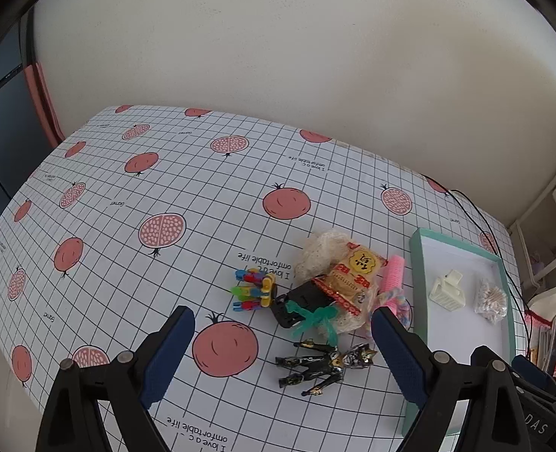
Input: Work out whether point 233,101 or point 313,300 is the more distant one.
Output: point 233,101
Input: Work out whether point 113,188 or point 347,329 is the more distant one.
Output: point 113,188
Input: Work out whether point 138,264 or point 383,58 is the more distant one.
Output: point 383,58
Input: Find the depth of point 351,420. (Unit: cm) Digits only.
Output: 17.3
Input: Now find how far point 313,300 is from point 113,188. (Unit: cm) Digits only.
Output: 37.6
